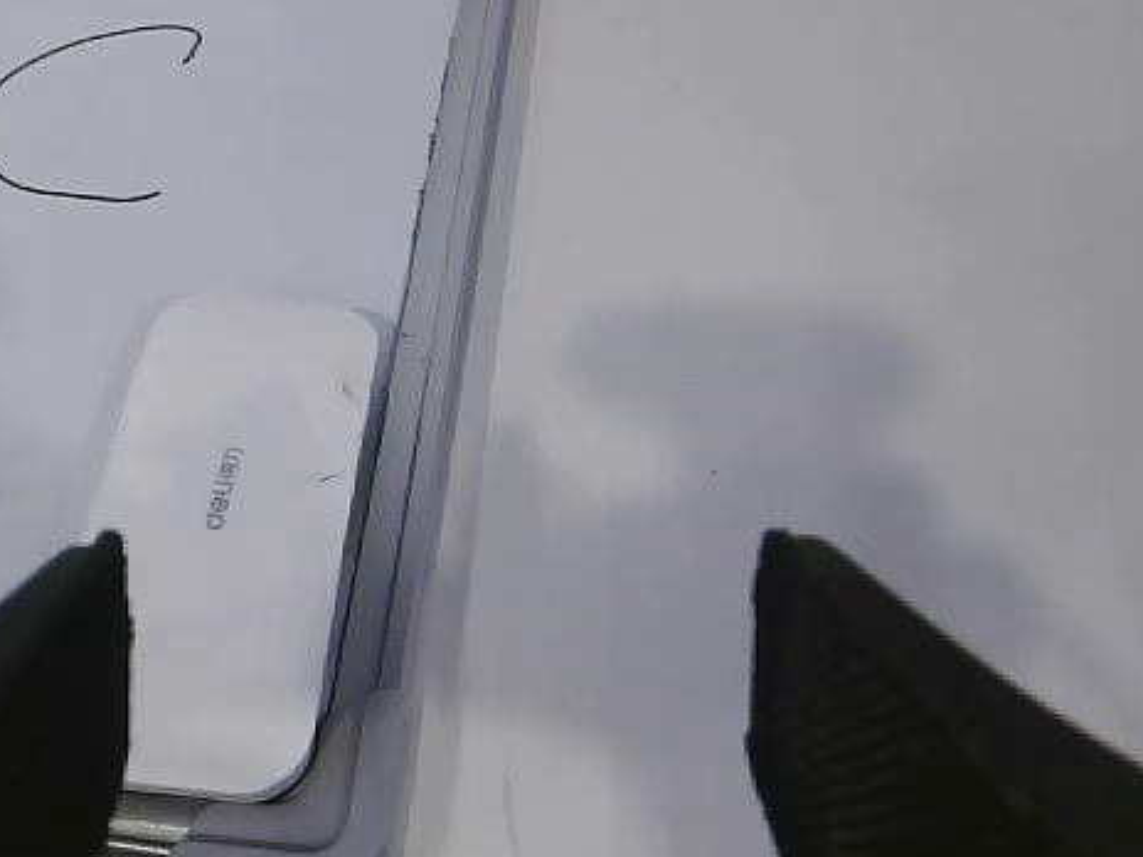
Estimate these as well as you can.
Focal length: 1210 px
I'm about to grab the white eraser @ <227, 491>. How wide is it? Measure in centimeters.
6.2 cm
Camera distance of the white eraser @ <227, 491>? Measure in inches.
11.7 in
